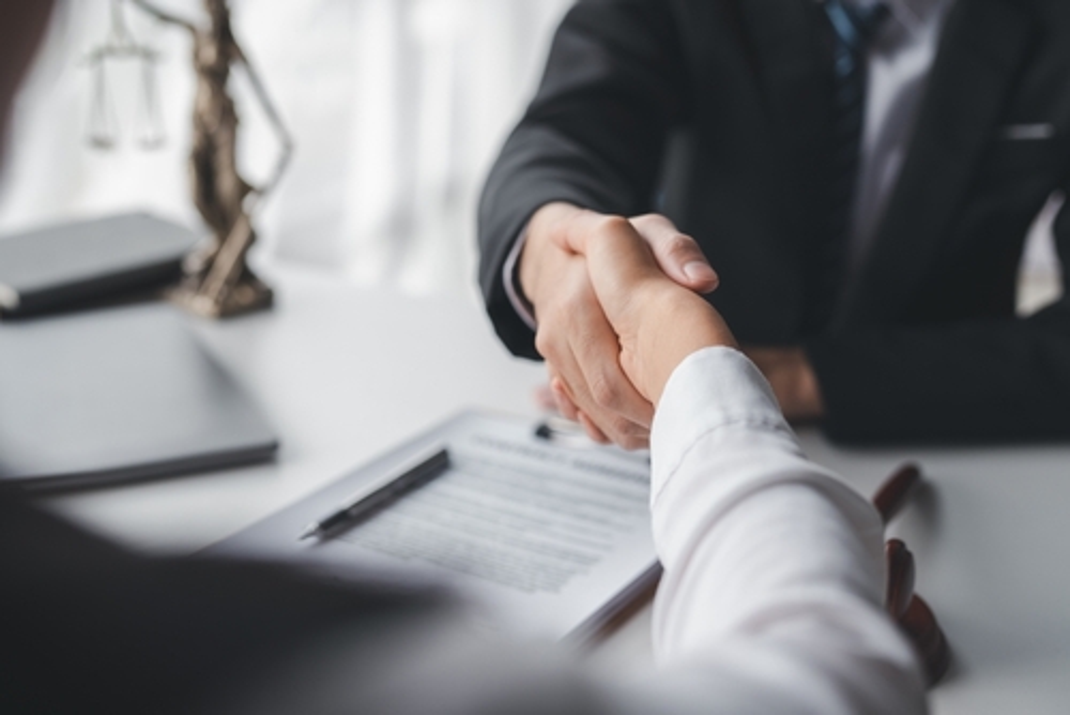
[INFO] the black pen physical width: 0.010 meters
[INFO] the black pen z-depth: 0.917 meters
